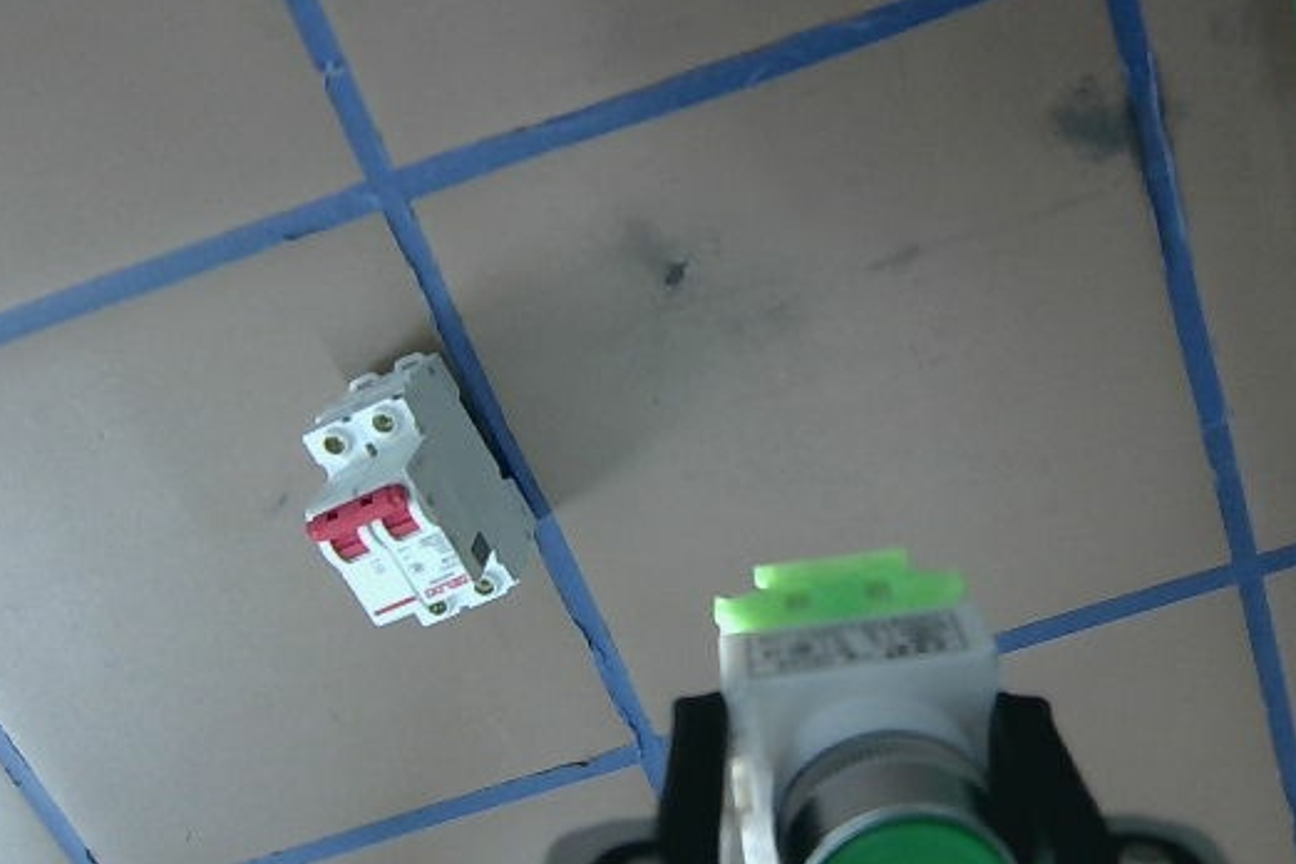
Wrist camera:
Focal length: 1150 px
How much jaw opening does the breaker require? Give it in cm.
6.7 centimetres.

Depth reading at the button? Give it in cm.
14.0 centimetres.

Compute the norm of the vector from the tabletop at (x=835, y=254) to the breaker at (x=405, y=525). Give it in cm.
16.6 centimetres.

